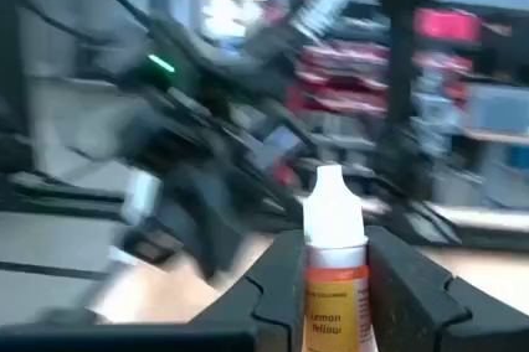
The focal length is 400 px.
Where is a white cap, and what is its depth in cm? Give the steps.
Position in the image: (329, 201)
Endpoints: (304, 209), (360, 202)
Size in pixels = √((360 - 304)² + (209 - 202)²) = 56 px
True size ≈ 1.5 cm
Depth = focal length × true size / size in pixels = 400 × 1.5 / 56 = 10.7 cm
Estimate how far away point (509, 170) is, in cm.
245.4
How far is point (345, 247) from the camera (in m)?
0.10
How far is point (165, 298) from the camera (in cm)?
44.5
